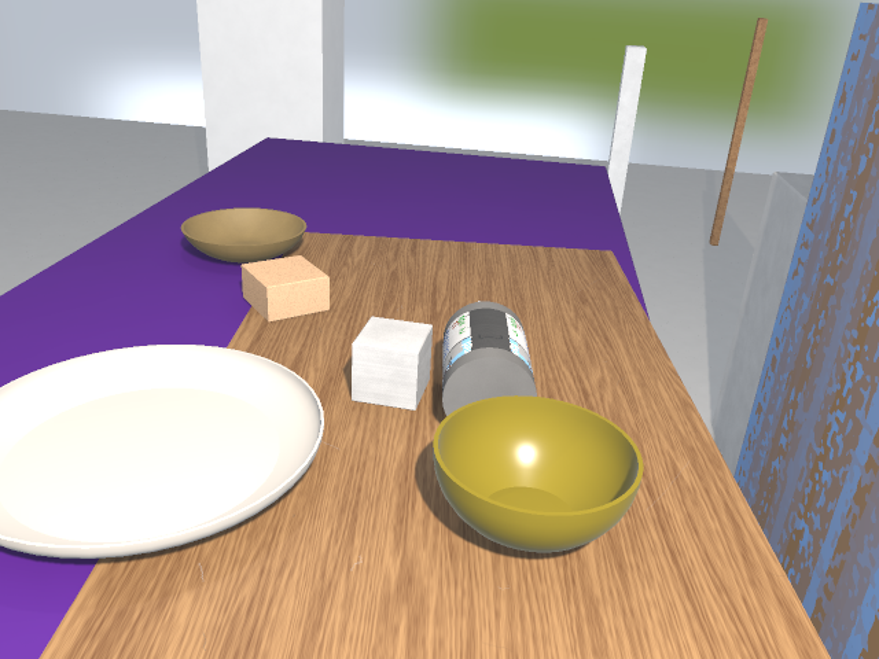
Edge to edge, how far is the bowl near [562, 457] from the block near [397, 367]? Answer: 8.1 cm.
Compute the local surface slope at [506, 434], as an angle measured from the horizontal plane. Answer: 62 degrees.
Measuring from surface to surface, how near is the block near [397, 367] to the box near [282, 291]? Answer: 12.4 cm.
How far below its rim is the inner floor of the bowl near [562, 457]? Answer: 4.9 cm.
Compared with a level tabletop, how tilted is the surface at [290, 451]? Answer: 20 degrees.
